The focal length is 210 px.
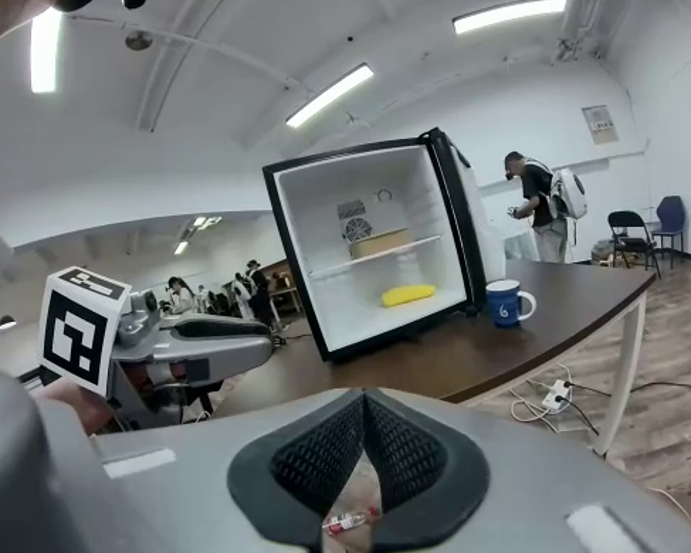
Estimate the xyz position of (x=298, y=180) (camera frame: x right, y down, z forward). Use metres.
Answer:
(-0.119, -0.238, 0.507)

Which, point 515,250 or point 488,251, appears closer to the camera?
point 488,251

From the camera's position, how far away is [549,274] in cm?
55.4

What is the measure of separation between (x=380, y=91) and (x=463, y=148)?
60.08 inches

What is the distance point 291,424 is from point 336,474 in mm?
40

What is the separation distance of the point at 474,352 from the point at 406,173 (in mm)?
531

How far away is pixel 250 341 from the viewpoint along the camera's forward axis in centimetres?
18.1

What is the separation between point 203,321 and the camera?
0.197 m

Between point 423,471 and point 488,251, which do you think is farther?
point 488,251

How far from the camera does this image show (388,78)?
2350mm

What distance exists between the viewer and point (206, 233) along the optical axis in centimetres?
479.0

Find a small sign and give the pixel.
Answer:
(600, 124)

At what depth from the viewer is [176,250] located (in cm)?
475.6

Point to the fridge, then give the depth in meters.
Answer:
(369,253), 0.552 meters

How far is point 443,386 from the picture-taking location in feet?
1.011

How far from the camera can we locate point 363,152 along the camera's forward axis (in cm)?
46.9

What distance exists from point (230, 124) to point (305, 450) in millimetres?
3802

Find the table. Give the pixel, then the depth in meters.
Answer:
(548, 328), 0.319 meters

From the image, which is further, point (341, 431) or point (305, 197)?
point (305, 197)

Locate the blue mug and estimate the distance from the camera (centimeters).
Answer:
(508, 302), 37.4 centimeters

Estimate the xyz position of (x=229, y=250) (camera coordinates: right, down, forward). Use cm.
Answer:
(-277.2, -61.8, 481.1)
